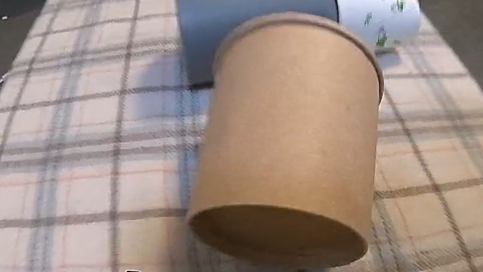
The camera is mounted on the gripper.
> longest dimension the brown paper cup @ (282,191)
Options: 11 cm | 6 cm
11 cm
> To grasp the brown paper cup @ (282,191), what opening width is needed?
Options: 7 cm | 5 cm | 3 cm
7 cm
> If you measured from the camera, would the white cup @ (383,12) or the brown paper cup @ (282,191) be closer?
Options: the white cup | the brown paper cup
the brown paper cup
